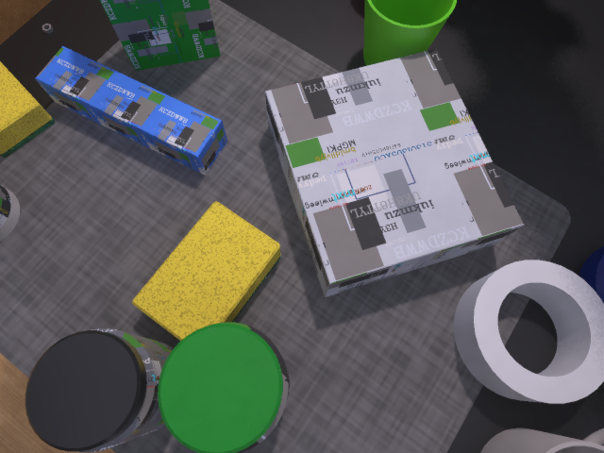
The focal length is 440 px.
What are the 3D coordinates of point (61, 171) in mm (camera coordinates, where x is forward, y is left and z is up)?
(452, 245, 56)

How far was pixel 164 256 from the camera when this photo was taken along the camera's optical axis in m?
0.43

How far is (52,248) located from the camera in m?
0.43

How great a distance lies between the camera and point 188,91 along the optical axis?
1.596 feet

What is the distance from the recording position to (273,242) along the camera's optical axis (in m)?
0.39

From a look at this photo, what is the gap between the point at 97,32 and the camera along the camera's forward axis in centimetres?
51.0

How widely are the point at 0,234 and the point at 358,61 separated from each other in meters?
0.41

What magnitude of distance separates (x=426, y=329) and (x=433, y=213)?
4.33 inches

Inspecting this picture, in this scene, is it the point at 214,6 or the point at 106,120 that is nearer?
the point at 106,120

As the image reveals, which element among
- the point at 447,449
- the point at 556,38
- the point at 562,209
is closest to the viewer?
the point at 447,449

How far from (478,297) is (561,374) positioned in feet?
0.29

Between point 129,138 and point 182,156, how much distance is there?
0.244 feet

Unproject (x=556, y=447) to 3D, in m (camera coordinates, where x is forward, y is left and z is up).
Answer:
(0.302, -0.174, -0.151)

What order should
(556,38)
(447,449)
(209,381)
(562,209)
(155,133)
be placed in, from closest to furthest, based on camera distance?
(209,381)
(447,449)
(155,133)
(562,209)
(556,38)

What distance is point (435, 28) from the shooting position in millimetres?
416

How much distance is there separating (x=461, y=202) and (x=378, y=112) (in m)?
0.11

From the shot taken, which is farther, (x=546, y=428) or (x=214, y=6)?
(x=214, y=6)

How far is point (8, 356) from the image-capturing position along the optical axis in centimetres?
39.3

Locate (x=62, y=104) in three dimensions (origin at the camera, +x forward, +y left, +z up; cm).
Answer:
(47.1, 25.4, 13.0)

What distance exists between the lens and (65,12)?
1.700ft

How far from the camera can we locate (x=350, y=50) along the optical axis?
20.04 inches

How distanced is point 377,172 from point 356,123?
0.172 feet

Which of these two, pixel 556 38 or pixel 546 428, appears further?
pixel 556 38
